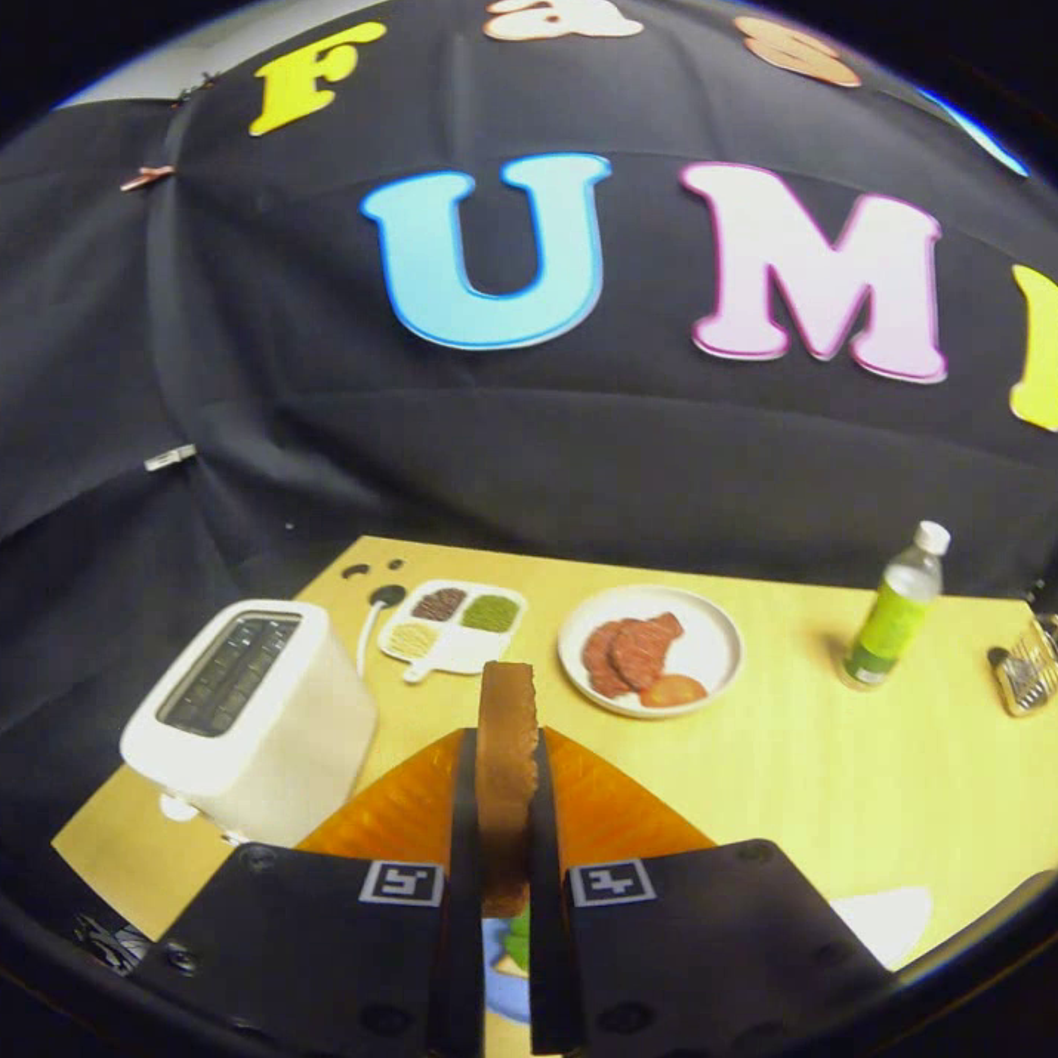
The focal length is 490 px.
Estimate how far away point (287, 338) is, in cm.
66.3
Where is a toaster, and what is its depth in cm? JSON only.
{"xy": [250, 719], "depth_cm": 27.5}
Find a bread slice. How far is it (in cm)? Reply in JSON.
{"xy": [505, 749], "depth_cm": 10.7}
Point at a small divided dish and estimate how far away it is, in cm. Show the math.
Location: (453, 629)
Edges: (379, 638), (521, 618)
Apparent size = sqrt((521 - 379)**2 + (638 - 618)**2) = 143 px
Actual size ~ 17.5 cm
Depth = focal length * actual size / apparent size = 490 * 17.5 / 143 = 60.0 cm
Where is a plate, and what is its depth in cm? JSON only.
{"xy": [705, 650], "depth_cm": 51.5}
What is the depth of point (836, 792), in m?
0.316
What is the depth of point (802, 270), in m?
0.411
